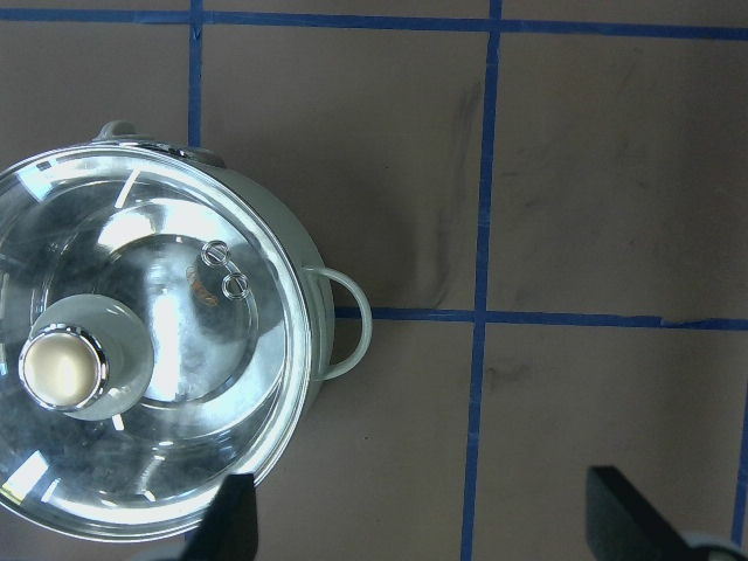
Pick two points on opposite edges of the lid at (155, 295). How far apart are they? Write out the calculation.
True size ≈ 23.3 cm
Endpoints: (155, 152), (155, 538)
Size in pixels = 538 - 152 = 386 px
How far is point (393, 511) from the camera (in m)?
0.47
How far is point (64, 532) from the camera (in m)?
0.33
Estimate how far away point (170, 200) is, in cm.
34.7
